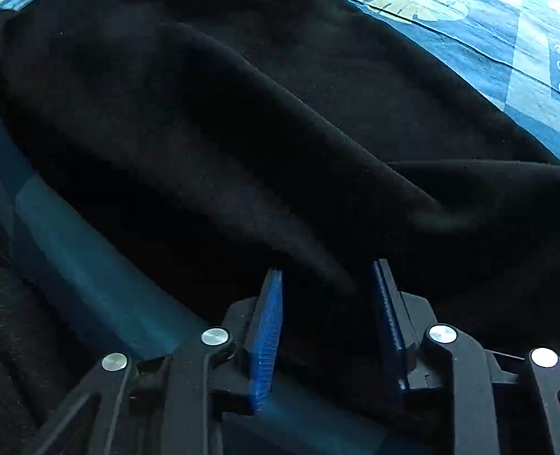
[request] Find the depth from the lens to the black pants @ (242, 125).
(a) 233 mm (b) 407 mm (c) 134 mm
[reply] (c)
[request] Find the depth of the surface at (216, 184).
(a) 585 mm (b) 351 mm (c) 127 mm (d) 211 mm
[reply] (c)
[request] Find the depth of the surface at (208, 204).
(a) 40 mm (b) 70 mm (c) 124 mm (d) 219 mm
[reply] (c)
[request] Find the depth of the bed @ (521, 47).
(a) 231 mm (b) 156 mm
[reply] (a)
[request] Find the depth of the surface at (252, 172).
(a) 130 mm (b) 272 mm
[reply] (a)
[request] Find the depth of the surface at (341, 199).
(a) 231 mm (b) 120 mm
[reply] (b)
